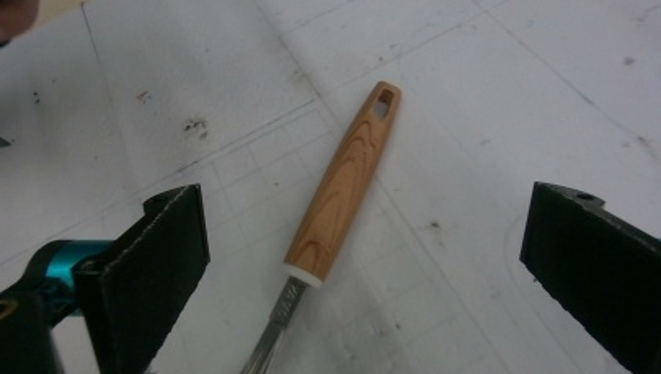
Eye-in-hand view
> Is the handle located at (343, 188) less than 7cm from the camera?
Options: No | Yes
No
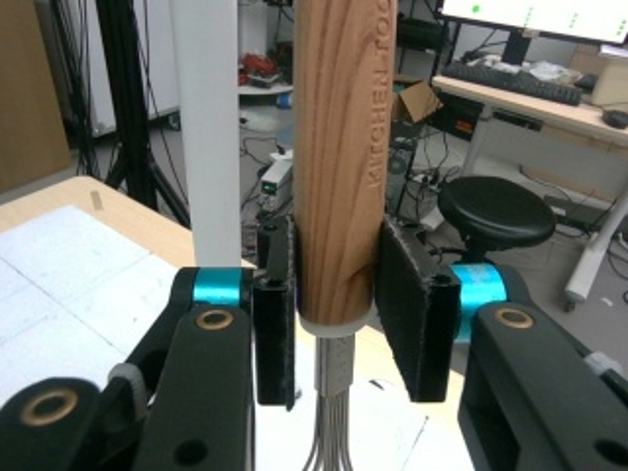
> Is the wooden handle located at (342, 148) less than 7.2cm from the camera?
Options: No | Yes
No
